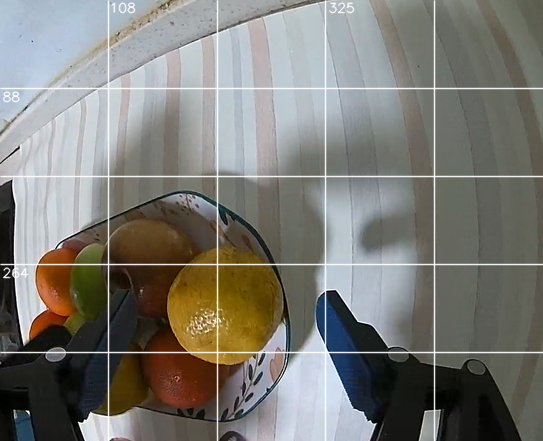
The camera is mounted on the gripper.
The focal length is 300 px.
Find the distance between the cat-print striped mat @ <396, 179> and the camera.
15.9 cm
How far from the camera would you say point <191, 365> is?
14.3 cm
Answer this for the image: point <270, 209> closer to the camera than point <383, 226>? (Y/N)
N
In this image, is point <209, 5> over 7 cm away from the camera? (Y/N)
Y
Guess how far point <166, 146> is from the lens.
22.2 cm
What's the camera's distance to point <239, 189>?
19.5 cm
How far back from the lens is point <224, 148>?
20.1 cm
